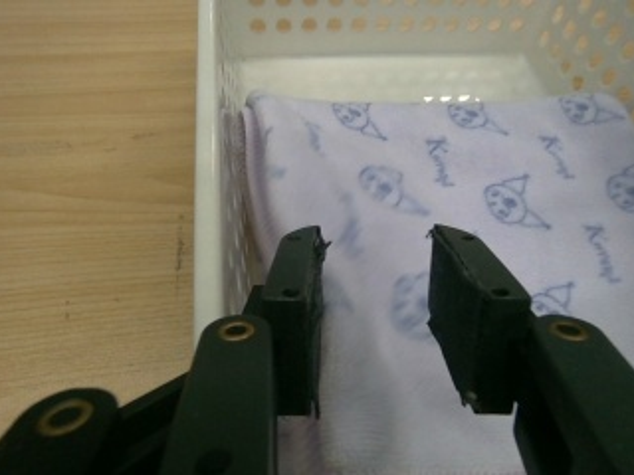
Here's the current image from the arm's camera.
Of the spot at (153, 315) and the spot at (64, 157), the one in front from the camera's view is the spot at (153, 315).
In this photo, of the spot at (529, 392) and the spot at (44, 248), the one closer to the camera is the spot at (529, 392).
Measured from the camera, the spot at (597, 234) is 0.175 m away.
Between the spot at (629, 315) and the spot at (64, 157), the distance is 0.262 m.
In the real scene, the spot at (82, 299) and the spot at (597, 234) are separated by 0.215 m, point to point.
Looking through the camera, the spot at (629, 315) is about 0.157 m away.
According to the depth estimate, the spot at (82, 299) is 0.178 m from the camera.
